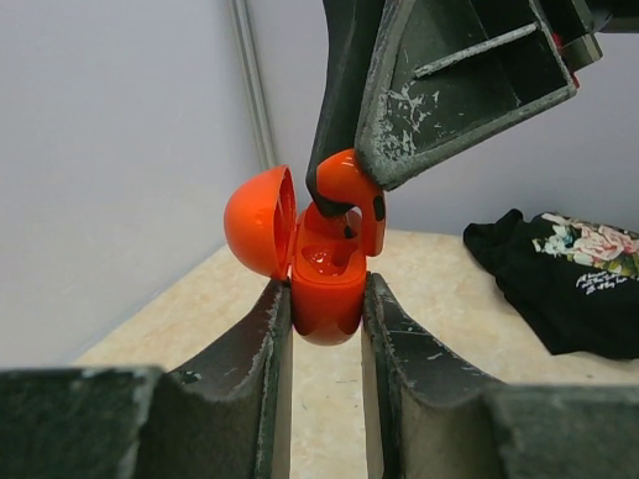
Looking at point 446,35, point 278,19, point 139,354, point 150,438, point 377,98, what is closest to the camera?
point 150,438

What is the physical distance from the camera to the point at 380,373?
97 millimetres

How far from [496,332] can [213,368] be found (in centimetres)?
56.6

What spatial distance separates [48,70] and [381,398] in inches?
25.88

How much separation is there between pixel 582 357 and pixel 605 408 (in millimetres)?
581

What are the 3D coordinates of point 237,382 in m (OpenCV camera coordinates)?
(-0.012, 0.021, 0.073)

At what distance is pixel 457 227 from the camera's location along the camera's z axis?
871mm

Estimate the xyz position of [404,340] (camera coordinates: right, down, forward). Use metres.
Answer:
(0.017, 0.019, 0.094)

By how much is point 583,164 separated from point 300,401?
21.57 inches

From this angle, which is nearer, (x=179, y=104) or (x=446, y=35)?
(x=446, y=35)

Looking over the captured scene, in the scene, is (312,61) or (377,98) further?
(312,61)

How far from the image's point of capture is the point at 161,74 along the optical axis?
29.44 inches

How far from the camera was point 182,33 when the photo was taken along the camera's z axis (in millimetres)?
775

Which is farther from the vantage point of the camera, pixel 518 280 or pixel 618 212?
pixel 618 212

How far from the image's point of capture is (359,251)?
13.4 cm

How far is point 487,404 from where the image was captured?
40 mm

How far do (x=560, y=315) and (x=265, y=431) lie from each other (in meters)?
0.56

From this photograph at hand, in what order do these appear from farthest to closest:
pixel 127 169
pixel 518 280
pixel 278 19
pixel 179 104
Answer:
1. pixel 278 19
2. pixel 179 104
3. pixel 127 169
4. pixel 518 280

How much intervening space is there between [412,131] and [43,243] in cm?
62.9

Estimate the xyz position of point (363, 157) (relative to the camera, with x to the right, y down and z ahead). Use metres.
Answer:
(0.010, -0.019, 0.112)

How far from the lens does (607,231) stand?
65.8 centimetres

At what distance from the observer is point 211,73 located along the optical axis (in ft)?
2.77

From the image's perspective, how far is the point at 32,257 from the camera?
0.61 meters
